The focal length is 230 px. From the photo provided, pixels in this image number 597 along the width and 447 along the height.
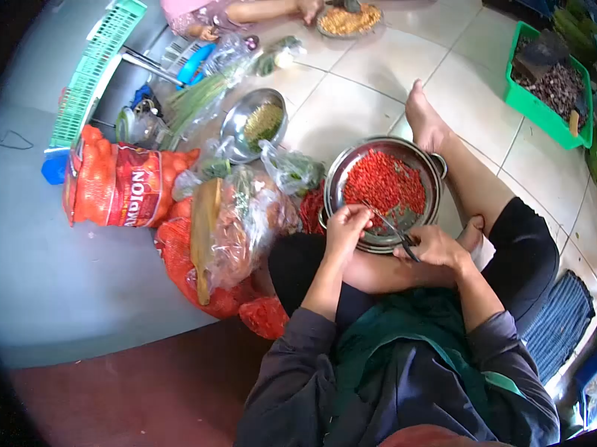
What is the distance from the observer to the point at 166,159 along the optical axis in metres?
0.69

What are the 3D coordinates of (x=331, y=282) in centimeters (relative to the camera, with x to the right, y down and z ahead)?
(5.9, 10.6, 39.9)

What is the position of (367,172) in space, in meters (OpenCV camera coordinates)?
(0.169, -0.128, 0.542)

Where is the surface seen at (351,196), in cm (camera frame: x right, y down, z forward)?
(13.0, -6.6, 55.0)

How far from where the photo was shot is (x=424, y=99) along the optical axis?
428 mm

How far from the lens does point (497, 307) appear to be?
249 mm

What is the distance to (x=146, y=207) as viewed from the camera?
640 millimetres

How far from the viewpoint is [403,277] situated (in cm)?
43.8

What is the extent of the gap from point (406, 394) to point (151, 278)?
694 mm

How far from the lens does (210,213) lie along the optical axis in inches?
22.05

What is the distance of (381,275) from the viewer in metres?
0.44

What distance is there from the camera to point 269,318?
60.4 centimetres

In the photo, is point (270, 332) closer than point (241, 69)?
Yes

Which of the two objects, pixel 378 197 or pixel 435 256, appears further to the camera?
pixel 378 197

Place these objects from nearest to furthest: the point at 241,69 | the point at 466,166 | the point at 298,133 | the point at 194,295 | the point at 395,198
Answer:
the point at 466,166 < the point at 395,198 < the point at 194,295 < the point at 298,133 < the point at 241,69

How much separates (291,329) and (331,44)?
855mm

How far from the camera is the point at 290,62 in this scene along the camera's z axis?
68.1 cm

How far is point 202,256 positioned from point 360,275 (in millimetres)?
423

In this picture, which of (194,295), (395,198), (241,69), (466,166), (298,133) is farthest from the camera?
(241,69)

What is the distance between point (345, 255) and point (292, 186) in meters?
0.25

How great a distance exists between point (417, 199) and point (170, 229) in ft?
2.25

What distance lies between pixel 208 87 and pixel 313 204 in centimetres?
65.4

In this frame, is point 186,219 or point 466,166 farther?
point 186,219
